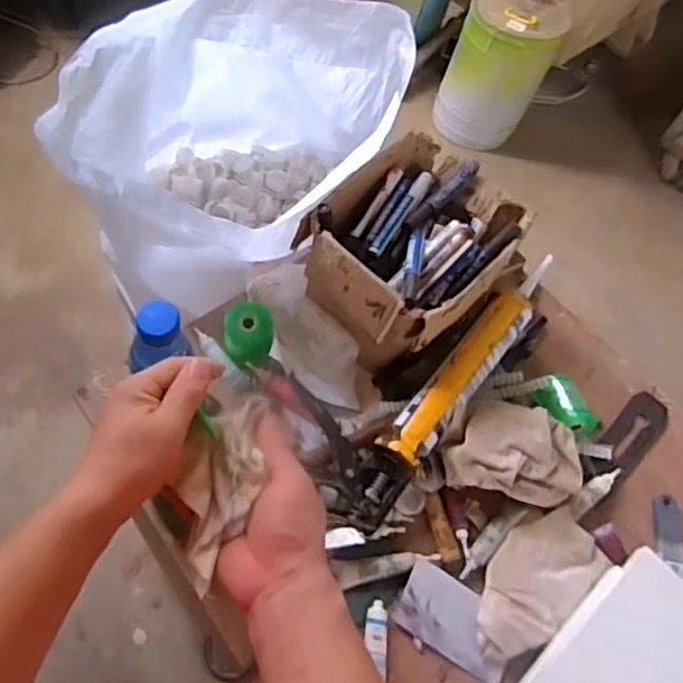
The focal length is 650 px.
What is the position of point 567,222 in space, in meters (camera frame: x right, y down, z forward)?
(0.698, -0.390, 2.161)

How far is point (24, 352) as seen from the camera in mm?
1654

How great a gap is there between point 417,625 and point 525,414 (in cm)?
25.2

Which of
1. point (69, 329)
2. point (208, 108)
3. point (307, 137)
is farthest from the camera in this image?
point (69, 329)

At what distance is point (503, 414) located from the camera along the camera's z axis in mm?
782

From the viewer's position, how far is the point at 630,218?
219.2cm

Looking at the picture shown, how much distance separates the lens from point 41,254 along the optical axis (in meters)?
1.80

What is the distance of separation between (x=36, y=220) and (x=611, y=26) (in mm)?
2200

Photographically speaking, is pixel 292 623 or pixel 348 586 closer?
pixel 292 623

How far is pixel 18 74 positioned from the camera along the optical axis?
89.58 inches

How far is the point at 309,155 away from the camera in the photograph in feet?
3.67

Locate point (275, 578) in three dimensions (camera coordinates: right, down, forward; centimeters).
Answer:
(-4.6, 15.4, 45.3)

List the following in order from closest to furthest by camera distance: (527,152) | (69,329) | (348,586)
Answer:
1. (348,586)
2. (69,329)
3. (527,152)

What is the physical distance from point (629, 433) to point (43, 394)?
1336 millimetres

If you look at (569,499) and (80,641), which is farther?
(80,641)

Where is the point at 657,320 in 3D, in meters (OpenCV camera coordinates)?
(0.943, -0.080, 2.162)

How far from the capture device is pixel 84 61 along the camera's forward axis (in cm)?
79.0

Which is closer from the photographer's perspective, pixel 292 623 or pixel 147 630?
pixel 292 623

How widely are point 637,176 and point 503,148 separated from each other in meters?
0.48

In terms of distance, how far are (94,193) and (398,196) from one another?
0.38 metres

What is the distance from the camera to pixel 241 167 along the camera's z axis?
1.10 meters

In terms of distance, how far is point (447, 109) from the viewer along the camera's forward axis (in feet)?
7.45

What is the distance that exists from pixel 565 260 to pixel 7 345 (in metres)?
1.68
